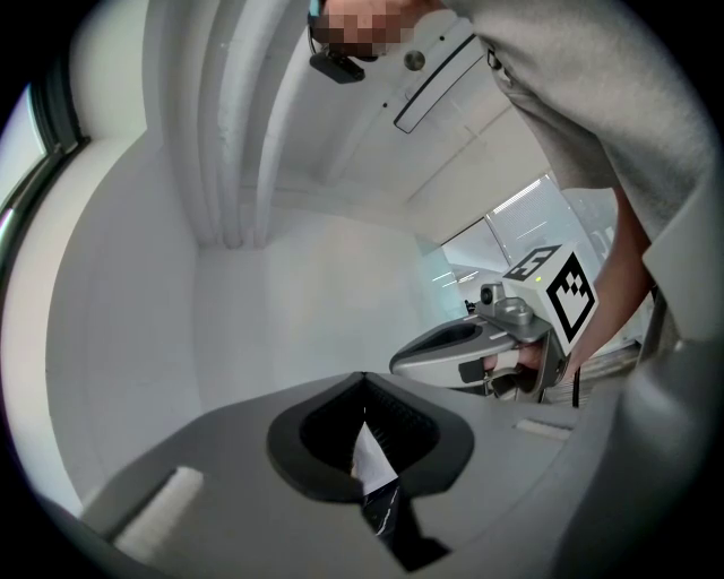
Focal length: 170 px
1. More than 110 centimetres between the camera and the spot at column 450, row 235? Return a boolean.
true
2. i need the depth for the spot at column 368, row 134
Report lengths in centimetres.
roughly 146.3 centimetres
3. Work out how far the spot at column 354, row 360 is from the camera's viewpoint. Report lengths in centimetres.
roughly 116.1 centimetres
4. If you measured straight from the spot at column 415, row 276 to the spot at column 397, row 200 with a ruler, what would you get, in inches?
roughly 50.5 inches
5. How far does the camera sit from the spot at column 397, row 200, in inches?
roughly 91.5 inches
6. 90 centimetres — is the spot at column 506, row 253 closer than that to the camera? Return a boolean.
false
